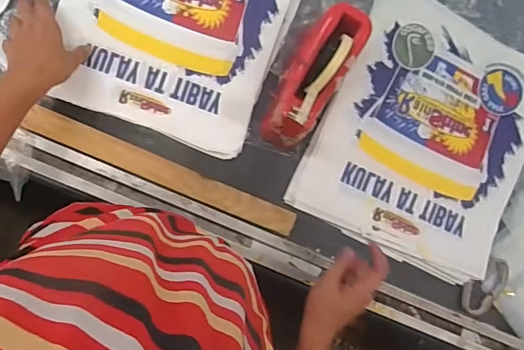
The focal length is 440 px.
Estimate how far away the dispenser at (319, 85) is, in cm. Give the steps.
Opposite edges: (355, 6), (270, 144)
Real size ≈ 24.1 cm
Size in pixels = √((355 − 270)² + (144 − 6)²) = 162 px
Distance = focal length × real size ÷ size in pixels = 440 × 24.1 ÷ 162 = 65.5 cm
